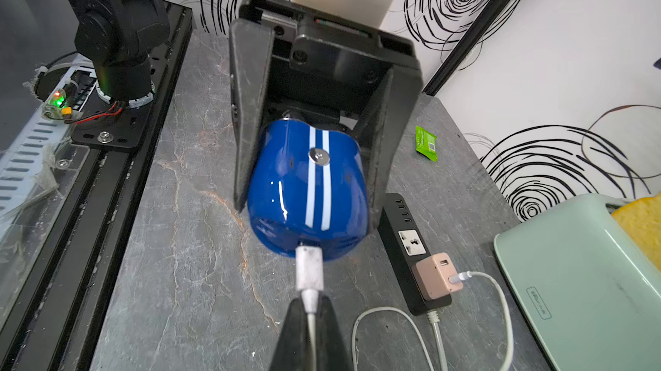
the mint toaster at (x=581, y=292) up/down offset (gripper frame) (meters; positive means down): 0.193
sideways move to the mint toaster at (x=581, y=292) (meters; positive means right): 0.347
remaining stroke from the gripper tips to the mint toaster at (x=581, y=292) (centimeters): 16.2
